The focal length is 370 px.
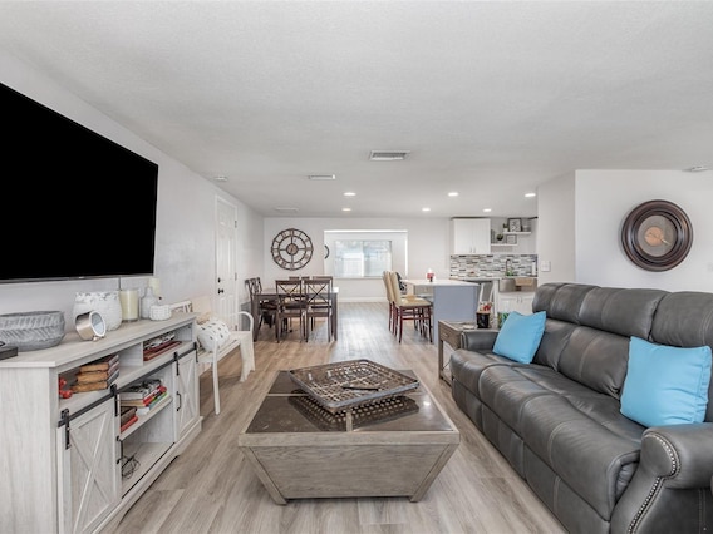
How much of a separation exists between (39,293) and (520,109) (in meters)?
3.10

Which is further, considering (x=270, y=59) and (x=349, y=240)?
(x=349, y=240)

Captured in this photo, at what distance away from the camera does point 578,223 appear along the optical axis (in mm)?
4363

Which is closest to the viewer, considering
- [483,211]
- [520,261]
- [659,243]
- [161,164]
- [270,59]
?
[270,59]

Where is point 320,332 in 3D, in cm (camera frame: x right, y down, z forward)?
(-64, 116, 642)

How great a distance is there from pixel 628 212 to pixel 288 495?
4757 mm

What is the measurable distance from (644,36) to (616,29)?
172 mm

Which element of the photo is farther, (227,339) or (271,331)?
(271,331)

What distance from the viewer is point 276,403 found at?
81.2 inches

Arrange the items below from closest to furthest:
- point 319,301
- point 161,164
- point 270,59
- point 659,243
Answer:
point 270,59, point 161,164, point 659,243, point 319,301

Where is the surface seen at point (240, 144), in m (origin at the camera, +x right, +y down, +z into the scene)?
(-1.01, -1.06, 3.16)

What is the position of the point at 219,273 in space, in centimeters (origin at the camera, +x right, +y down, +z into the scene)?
(-191, 10, 505)

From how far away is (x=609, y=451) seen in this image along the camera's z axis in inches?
58.5

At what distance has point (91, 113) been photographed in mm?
2366

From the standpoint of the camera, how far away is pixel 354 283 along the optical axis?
33.2 feet

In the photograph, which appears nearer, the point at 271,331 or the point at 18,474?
the point at 18,474

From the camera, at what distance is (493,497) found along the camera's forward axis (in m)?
1.97

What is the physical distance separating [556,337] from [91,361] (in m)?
2.95

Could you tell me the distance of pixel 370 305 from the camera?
9.59 metres

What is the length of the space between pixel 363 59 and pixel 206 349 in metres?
2.58

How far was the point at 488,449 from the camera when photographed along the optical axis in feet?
8.10

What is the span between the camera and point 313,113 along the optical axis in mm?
2507

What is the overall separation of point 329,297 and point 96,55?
435 centimetres
